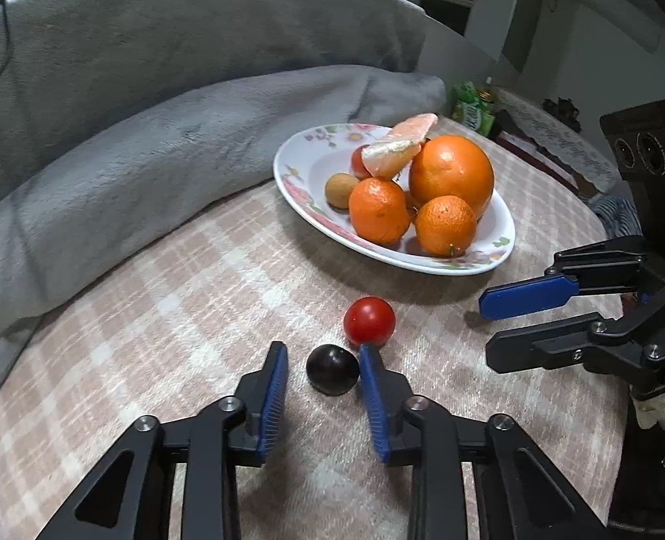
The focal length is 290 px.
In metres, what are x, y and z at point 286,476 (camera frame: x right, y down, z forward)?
(-0.018, 0.084, 0.093)

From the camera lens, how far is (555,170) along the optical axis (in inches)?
25.38

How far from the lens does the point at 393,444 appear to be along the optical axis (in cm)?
6.6

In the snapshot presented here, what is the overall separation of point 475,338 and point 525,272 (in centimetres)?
9.4

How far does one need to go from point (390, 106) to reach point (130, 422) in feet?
1.257

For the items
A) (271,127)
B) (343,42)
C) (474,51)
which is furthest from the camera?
(474,51)

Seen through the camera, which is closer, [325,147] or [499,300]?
[499,300]

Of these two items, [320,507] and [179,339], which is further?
[179,339]

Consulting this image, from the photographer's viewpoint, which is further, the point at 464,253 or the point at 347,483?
the point at 464,253

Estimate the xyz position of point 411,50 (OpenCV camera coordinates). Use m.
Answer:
(0.128, -0.350, 0.345)

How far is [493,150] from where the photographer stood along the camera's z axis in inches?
14.82

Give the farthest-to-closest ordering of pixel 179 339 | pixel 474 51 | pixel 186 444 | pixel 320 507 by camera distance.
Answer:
pixel 474 51 > pixel 179 339 > pixel 320 507 > pixel 186 444

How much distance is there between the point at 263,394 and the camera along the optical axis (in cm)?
8.2

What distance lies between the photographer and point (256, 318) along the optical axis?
14.0 cm

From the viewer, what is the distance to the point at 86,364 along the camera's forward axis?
101 millimetres

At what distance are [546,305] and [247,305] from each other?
160 mm

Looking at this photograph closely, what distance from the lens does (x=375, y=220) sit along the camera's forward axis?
0.503 feet

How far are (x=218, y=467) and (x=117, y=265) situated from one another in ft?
0.492

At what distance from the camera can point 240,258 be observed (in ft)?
0.536

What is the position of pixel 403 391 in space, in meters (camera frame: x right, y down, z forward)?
(0.024, 0.040, 0.086)

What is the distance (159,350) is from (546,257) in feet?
1.007

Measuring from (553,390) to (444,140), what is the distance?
18.1cm

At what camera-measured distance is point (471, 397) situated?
0.126 m
